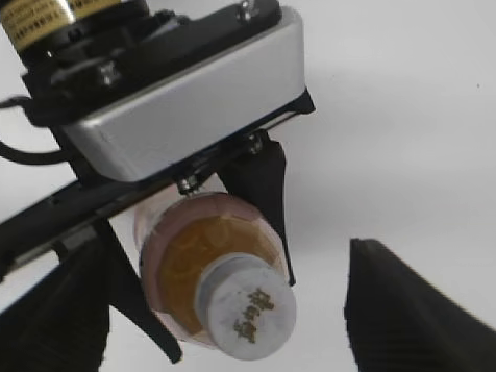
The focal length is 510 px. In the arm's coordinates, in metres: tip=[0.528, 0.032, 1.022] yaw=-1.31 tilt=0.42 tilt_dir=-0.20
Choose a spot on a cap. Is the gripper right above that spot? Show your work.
Cap: pixel (245, 319)
Spot straight below the gripper: (187, 225)
Error right in the image ≈ 0.012 m
Error up in the image ≈ -0.022 m
Image right, in the arm's axes = (cos(yaw), sin(yaw)) = (cos(-1.31), sin(-1.31)) = (0.258, -0.966)
Image up, in the arm's axes = (-sin(yaw), cos(yaw)) = (0.966, 0.258)
Move = error right × image right + error up × image up = 0.012 × (0.258, -0.966) + (-0.022) × (0.966, 0.258) = (-0.018, -0.017) m
Target = tip + move = (0.528, 0.032) + (-0.018, -0.017) = (0.510, 0.015) m
Length of the move = √((-0.018)² + (-0.017)²) = 0.025 m
Lined up (within 0.02 m)? 0.025 ≥ 0.02, so no
